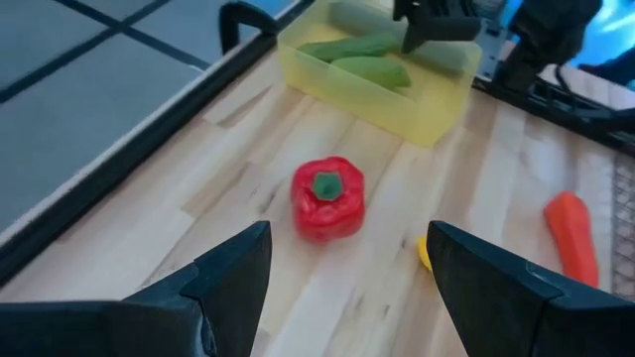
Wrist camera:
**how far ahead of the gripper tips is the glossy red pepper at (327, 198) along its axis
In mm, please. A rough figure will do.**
172 millimeters

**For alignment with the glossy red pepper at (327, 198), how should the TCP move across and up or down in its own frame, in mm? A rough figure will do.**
left by 4 millimeters and down by 58 millimeters

